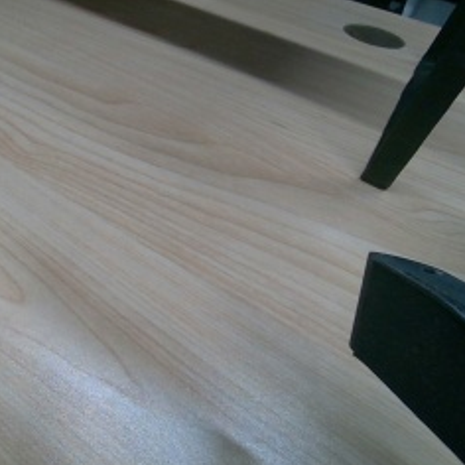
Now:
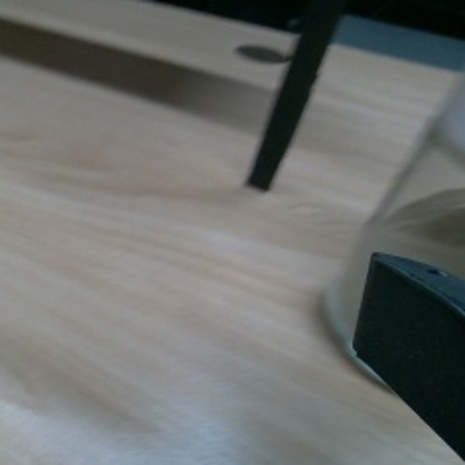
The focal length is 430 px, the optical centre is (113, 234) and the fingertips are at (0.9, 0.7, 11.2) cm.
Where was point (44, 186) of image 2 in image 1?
[136, 157]
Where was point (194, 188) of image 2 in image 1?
[298, 178]
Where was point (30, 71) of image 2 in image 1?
[124, 31]
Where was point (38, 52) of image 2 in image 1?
[133, 10]
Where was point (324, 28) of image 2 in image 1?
out of view
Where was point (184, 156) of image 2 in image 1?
[290, 140]
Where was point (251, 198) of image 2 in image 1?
[368, 195]
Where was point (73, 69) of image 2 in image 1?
[170, 33]
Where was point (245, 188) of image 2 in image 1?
[361, 183]
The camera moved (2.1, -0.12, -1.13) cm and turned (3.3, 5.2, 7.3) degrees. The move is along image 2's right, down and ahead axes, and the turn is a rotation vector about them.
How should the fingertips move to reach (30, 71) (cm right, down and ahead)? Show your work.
In image 1: (124, 31)
Lens distortion: small
Without the rotation = (124, 31) rotated by (-3.3, -5.2, -7.3) degrees = (61, 62)
Disparity in x = 61 - 30 = 31 px
Pixels from centre = 61 - 113 = -52 px
Depth = (focal length × move right - pixels from centre × move ahead) / disparity = (430 × 2.1 - (-52) × (-1.13)) / 31 = (903 - 58.76) / 31 = 844.24 / 31 = 27.2 cm
Right of the camera = (x - centre x) × depth / focal length = (30 - 113) × 27.2 / 430 = -5.3 cm
Down from the camera = (y - centre y) × depth / focal length = (71 - 234) × 27.2 / 430 = -10.3 cm
From the fingertips = (right, down, depth) - fingertips = (-5.3, -10.3, 27.2) - (0.9, 0.7, 11.2) = (-6.2, -11.0, 16.0) cm
Between the fingers? no
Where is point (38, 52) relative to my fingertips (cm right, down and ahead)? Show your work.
In image 1: (133, 10)
Lens distortion: small
Without the rotation = (133, 10) rotated by (-3.3, -5.2, -7.3) degrees = (68, 42)
Disparity in x = 68 - 38 = 30 px
Pixels from centre = 68 - 113 = -45 px
Depth = (focal length × move right - pixels from centre × move ahead) / disparity = (430 × 2.1 - (-45) × (-1.13)) / 30 = (903 - 50.85) / 30 = 852.15 / 30 = 28.4 cm
Right of the camera = (x - centre x) × depth / focal length = (38 - 113) × 28.4 / 430 = -5.0 cm
Down from the camera = (y - centre y) × depth / focal length = (52 - 234) × 28.4 / 430 = -12.0 cm
From the fingertips = (right, down, depth) - fingertips = (-5.0, -12.0, 28.4) - (0.9, 0.7, 11.2) = (-5.9, -12.7, 17.2) cm
Between the fingers? no
